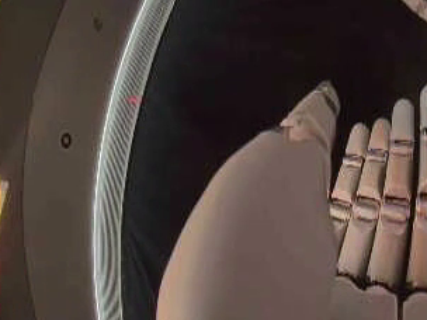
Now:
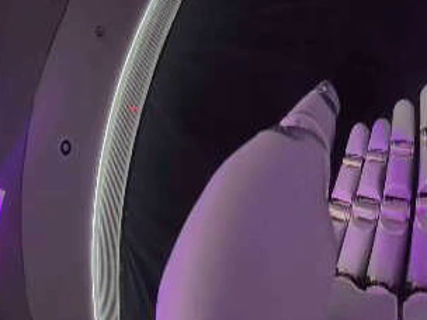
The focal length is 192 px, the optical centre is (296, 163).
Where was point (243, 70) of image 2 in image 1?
[242, 59]
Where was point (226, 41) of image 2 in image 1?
[225, 30]
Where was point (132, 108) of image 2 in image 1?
[132, 98]
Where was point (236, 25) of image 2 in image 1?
[235, 15]
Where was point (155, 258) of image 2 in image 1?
[156, 245]
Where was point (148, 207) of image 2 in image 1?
[148, 194]
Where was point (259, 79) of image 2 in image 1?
[257, 67]
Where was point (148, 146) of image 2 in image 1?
[148, 135]
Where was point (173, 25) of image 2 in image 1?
[172, 15]
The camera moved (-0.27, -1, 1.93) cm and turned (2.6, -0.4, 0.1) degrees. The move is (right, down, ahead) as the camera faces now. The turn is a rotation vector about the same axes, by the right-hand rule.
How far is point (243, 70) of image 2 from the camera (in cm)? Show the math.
In image 1: (242, 59)
Lens distortion: too large to triangulate
Depth by eye ~ 74.2 cm
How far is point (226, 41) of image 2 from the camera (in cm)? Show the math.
In image 1: (225, 30)
Lens distortion: too large to triangulate
Depth by eye ~ 84.0 cm
